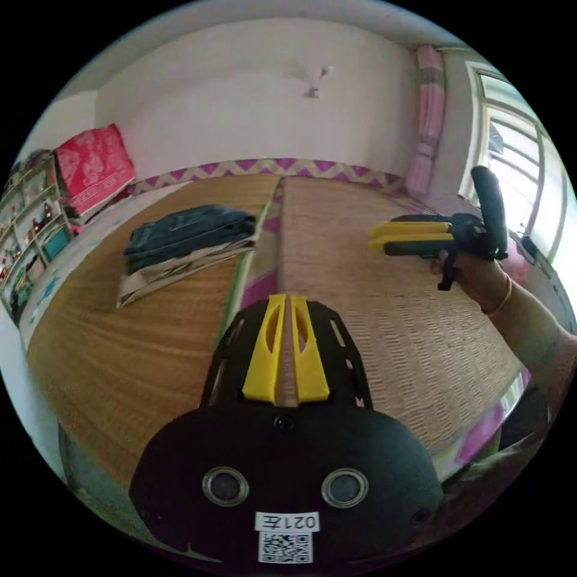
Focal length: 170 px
Q1. Nearer to camera: point (344, 154), or point (318, 367)?
A1. point (318, 367)

Q2. Pick the nearer of point (327, 187) and point (276, 157).
A2. point (327, 187)

Q3. Is the gap between the camera and point (282, 150) smaller than 400 centimeters? (yes/no)
A3. yes

